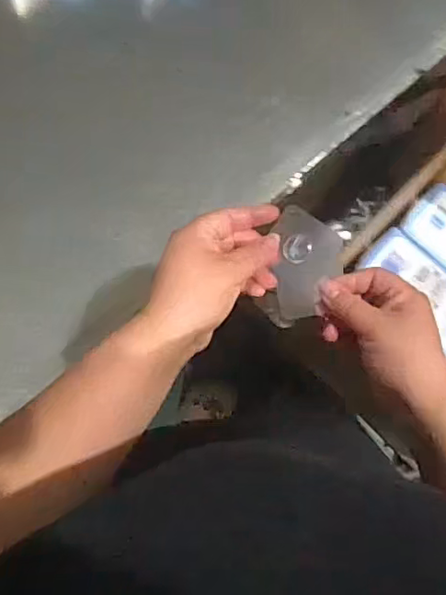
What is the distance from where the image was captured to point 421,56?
72.7 centimetres

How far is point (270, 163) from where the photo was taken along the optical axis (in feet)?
2.348

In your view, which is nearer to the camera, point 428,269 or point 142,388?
point 142,388

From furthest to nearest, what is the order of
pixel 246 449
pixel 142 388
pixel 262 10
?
pixel 262 10 > pixel 246 449 > pixel 142 388

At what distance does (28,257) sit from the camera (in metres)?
0.695

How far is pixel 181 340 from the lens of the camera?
1.412 feet

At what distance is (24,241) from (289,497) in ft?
1.422

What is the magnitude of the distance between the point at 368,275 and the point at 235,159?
1.104 ft

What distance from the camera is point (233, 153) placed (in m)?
0.724

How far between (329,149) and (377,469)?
1.347 feet

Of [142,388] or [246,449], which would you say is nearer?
[142,388]

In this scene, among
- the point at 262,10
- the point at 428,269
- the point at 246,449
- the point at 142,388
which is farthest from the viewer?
the point at 262,10

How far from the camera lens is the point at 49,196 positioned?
702mm

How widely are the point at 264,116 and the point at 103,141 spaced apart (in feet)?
0.685

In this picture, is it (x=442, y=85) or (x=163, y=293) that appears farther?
(x=442, y=85)

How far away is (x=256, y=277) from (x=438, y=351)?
0.153 m

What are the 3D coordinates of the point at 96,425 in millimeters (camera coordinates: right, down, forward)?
(-85, 85, 407)

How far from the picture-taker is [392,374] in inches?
16.45

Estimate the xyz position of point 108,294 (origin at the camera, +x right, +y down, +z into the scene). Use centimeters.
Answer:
(-12.8, -0.6, 65.8)

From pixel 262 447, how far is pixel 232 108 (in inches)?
18.02

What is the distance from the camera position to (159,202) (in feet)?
2.313

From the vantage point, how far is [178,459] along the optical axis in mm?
442

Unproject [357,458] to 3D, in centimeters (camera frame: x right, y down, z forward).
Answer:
(11.0, 12.9, 46.7)
